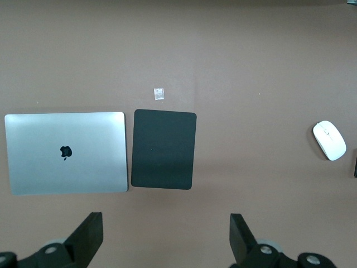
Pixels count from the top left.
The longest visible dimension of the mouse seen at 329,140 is 113 mm.
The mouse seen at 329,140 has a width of 65 mm.
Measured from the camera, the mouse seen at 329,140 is 571 mm away.
